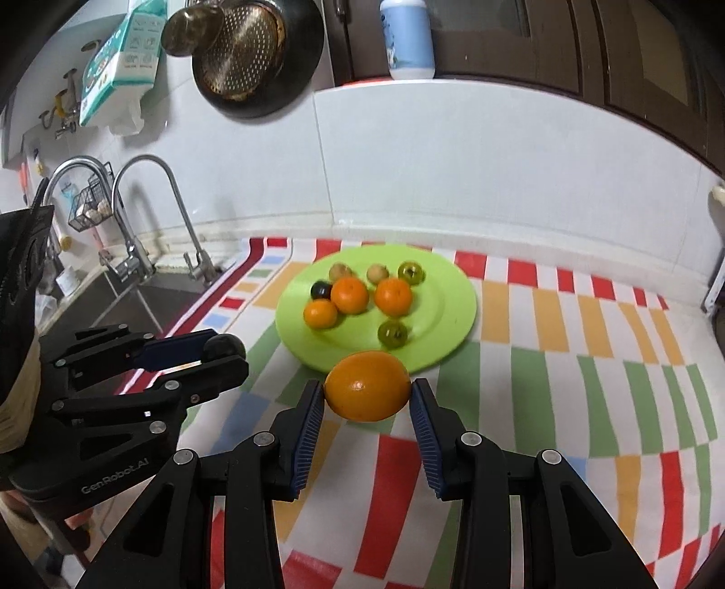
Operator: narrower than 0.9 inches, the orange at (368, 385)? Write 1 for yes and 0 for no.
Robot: 0
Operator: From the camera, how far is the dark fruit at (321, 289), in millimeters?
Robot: ~310 millimeters
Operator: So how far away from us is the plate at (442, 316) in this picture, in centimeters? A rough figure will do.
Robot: ~28 centimeters
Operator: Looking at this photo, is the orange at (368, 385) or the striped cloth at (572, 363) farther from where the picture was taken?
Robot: the striped cloth
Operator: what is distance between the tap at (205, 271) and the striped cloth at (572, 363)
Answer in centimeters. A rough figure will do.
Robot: ~54 centimeters
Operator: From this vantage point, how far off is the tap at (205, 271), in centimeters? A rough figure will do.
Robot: ~42 centimeters
